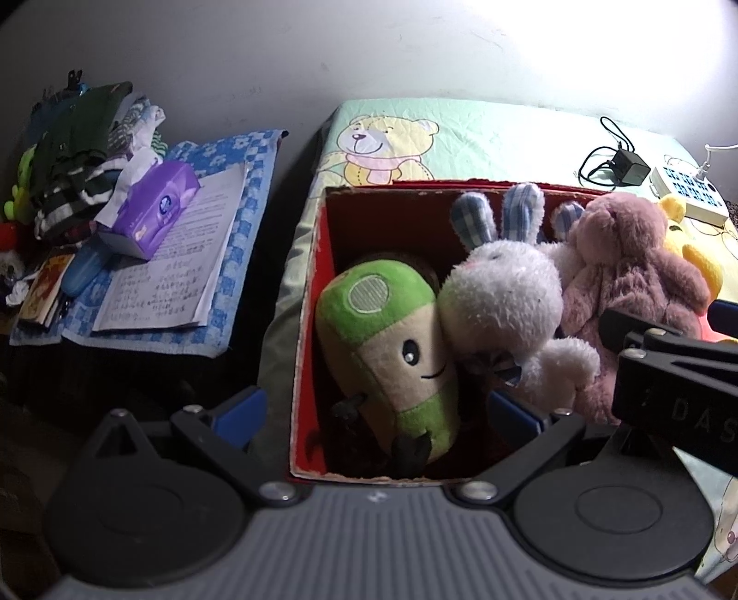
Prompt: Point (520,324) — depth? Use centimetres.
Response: 16.1 centimetres.

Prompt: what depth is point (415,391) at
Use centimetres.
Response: 17.7 centimetres.

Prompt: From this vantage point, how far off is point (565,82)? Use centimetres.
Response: 46.9 centimetres.

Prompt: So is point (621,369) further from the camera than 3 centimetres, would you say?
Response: Yes.

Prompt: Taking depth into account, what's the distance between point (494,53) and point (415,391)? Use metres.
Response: 0.579 metres.

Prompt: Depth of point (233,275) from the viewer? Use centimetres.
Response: 38.0 centimetres.

